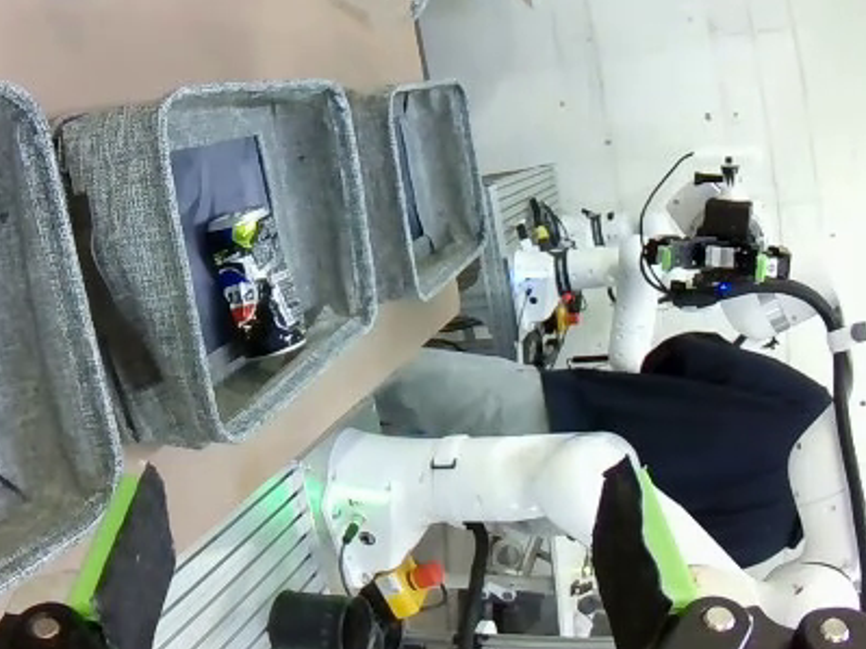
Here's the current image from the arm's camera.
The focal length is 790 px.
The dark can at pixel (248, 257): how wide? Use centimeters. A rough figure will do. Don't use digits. Five centimetres.
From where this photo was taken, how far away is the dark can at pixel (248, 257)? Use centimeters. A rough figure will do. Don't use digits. Fifty-nine centimetres.
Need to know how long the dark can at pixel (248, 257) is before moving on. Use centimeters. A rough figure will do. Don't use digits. Eleven centimetres.
